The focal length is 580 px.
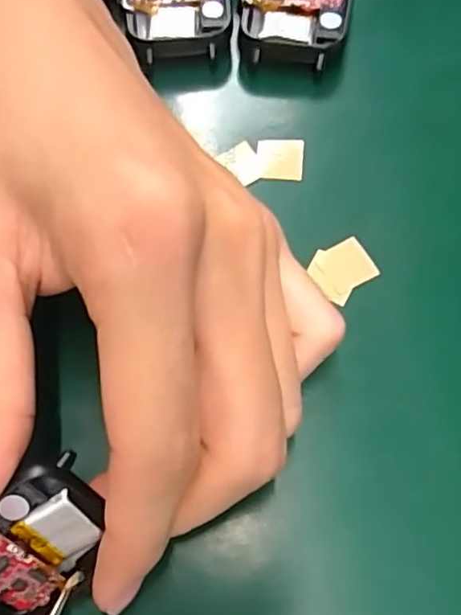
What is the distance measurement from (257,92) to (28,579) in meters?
0.181

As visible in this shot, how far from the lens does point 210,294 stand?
0.414ft

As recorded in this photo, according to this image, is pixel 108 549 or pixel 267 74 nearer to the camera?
pixel 108 549

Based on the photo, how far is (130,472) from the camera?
0.115 m

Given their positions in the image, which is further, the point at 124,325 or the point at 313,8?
the point at 313,8

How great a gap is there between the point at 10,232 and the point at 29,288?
0.013 m

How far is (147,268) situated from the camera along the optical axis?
0.113 m

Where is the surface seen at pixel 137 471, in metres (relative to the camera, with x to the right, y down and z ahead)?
(-0.020, 0.034, 0.115)

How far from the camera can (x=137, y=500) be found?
11.6 centimetres

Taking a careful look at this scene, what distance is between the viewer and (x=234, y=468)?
127 millimetres

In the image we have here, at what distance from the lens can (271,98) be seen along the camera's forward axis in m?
0.227

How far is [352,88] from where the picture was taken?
226 millimetres

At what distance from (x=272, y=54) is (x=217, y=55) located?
0.063 feet

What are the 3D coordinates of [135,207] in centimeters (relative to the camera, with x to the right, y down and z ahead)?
(-1.9, -1.8, 11.3)

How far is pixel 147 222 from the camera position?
113mm

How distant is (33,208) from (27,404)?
0.142 ft

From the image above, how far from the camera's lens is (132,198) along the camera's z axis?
0.114 meters

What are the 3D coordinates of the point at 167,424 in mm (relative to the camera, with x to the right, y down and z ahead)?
(-13, 24, 114)

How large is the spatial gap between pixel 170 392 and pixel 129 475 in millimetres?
20

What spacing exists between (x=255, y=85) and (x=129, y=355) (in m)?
0.145
